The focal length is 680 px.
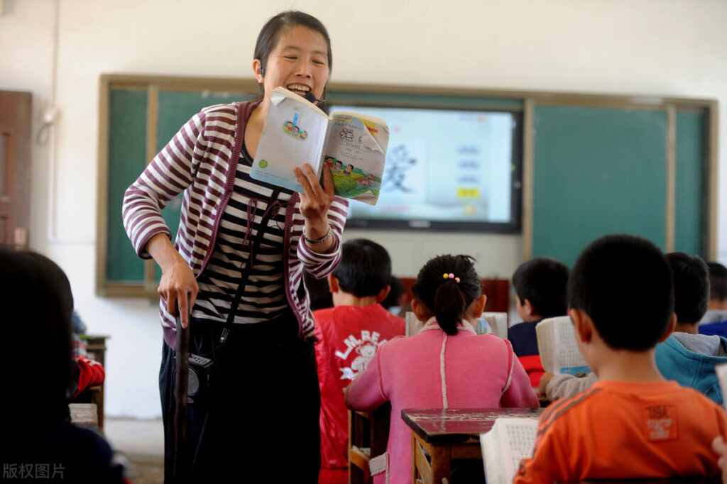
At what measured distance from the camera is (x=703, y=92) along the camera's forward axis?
15.3 feet

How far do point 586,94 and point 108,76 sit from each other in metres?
3.04

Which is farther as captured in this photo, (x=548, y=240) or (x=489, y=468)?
(x=548, y=240)

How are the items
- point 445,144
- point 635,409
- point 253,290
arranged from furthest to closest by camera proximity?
point 445,144 > point 253,290 > point 635,409

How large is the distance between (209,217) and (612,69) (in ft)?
13.2

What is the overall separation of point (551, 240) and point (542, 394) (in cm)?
281

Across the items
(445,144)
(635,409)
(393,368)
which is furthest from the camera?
(445,144)

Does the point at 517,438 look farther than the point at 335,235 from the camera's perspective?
No

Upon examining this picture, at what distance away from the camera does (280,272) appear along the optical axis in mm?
1334

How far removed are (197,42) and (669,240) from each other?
3.35 meters

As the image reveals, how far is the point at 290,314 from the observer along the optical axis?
4.42 feet

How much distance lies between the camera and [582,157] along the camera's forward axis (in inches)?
174

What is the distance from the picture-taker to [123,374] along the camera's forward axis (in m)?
4.37

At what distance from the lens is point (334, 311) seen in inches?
88.6

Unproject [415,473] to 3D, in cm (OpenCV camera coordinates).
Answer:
(11, 51, 149)

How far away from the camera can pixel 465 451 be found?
1238 mm

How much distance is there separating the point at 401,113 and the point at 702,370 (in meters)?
3.13

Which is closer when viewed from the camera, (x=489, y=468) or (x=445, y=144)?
(x=489, y=468)

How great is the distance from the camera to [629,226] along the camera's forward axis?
446cm

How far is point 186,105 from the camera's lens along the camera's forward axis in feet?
14.0

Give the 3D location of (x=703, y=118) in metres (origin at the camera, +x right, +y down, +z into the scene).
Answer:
(2.27, -0.82, 4.52)

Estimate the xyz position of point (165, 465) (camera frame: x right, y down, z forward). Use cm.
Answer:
(-36, 40, 122)

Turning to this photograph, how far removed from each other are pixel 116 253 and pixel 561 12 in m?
3.33
